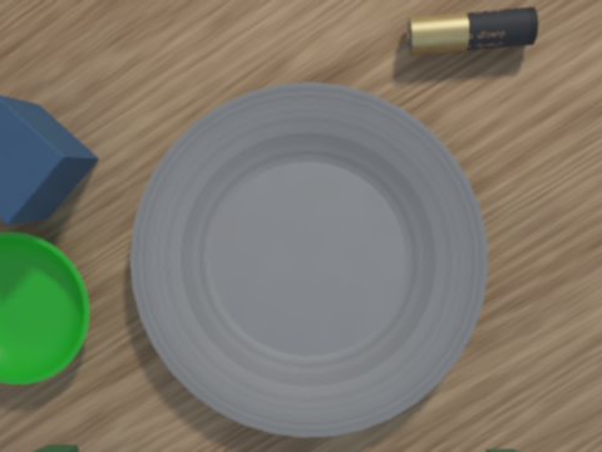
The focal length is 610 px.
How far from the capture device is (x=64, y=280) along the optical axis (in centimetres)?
38.4

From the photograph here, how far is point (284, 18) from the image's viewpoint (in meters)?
0.37

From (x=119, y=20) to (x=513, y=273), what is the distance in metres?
0.28

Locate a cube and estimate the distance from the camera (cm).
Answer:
[18,160], 33.2 cm

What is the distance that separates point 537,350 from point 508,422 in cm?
4.8

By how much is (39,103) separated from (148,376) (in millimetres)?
184

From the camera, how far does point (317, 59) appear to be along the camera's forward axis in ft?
1.21

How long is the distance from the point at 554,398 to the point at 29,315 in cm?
33.3

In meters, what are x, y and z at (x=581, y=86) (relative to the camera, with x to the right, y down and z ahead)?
(0.165, -0.083, 0.362)

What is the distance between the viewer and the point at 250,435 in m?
0.39

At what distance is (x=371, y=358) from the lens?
0.37m

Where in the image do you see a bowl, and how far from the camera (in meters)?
[14,308], 0.388 meters

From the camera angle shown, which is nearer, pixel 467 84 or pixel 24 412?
pixel 467 84

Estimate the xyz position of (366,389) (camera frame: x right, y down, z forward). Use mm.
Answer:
(40, 99, 370)

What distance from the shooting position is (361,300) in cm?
37.6

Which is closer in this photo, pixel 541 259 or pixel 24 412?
pixel 541 259

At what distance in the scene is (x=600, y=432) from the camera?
37.9 centimetres

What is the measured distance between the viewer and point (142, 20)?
0.37m

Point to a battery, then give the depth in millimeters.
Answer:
[472, 30], 342 millimeters

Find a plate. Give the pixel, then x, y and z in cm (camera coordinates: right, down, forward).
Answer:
[309,259], at (0.5, 2.0, 37.5)
